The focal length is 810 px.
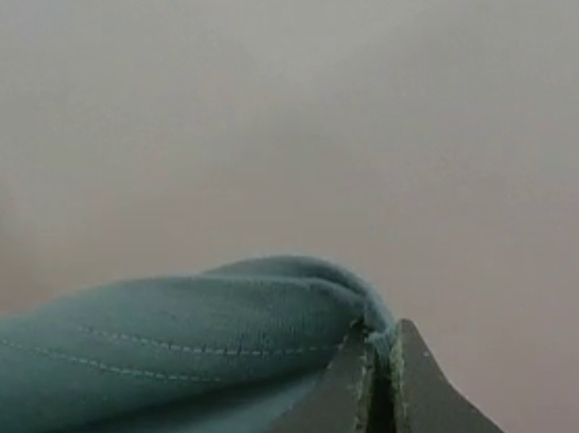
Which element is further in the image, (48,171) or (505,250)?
(48,171)

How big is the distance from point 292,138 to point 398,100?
0.105m

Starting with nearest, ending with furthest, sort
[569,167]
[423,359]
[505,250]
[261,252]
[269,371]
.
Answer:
[423,359], [269,371], [569,167], [505,250], [261,252]

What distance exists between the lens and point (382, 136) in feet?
2.305

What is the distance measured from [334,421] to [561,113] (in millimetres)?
600

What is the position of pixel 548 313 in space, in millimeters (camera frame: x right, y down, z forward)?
(245, 91, 737)

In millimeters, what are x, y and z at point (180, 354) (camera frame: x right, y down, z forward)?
(-21, 28, 164)

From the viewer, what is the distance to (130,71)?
74.6 cm

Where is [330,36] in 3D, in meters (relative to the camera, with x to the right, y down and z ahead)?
(0.035, -0.149, 0.673)

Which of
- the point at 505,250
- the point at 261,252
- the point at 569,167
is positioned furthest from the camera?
the point at 261,252

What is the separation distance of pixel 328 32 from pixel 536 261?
10.85 inches

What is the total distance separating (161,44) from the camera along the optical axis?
0.724m

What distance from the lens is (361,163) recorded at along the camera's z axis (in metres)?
0.721

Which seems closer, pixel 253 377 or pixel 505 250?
pixel 253 377

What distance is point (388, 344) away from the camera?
127 mm

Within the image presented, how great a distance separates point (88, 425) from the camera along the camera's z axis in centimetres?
16.9

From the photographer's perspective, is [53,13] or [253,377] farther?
[53,13]

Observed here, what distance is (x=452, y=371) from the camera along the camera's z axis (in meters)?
0.804

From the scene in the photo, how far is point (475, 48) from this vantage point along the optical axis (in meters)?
0.640

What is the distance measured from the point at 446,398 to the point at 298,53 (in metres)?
0.609

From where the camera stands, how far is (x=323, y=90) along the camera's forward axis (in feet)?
2.292

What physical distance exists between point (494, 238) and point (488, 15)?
203 mm

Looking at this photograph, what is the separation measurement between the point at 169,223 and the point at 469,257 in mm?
296
